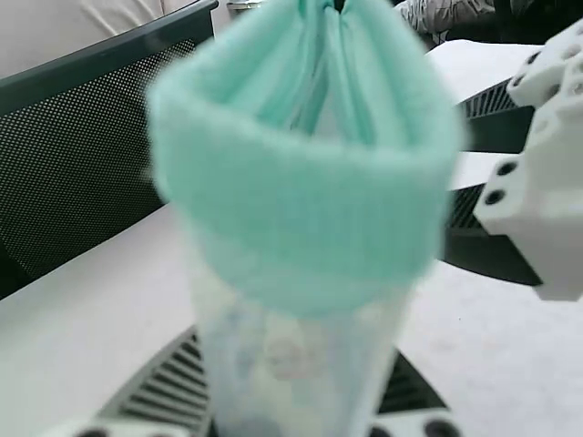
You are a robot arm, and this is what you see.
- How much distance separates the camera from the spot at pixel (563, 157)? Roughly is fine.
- About 3 inches.
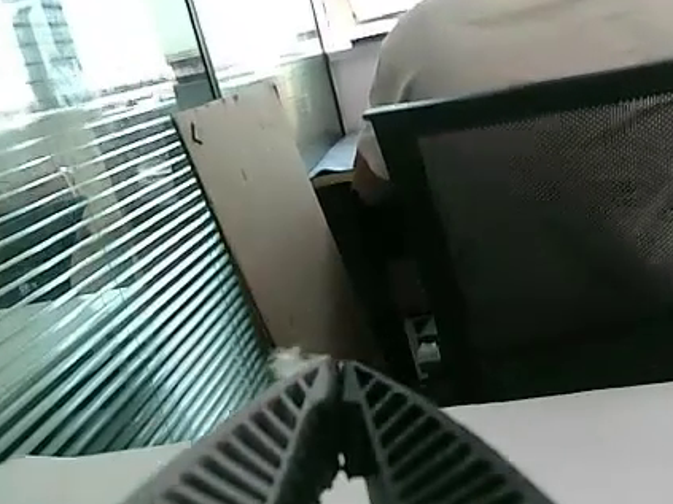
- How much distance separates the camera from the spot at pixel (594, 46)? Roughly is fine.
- About 31 inches.
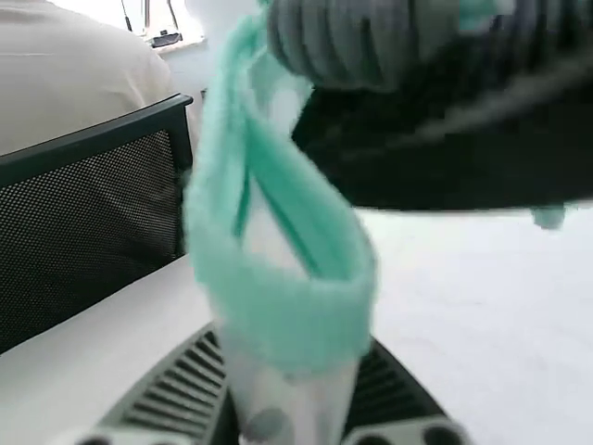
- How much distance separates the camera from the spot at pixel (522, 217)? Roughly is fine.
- About 16 inches.
